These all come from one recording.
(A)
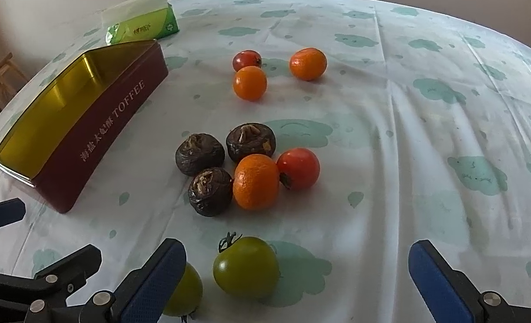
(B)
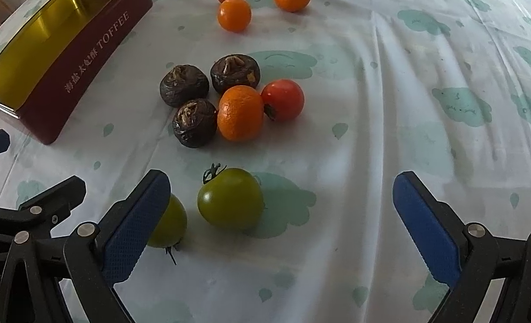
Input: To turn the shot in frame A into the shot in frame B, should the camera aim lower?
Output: yes
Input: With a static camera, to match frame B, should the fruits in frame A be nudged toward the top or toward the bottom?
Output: toward the top
